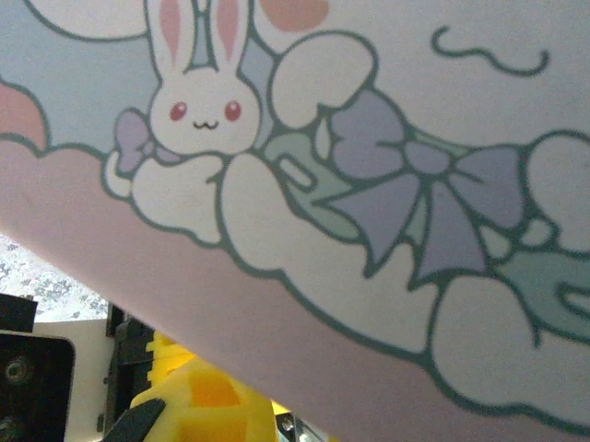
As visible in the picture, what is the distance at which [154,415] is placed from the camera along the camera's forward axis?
58 millimetres

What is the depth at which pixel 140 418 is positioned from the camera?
0.058 meters

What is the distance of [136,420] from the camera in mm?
58
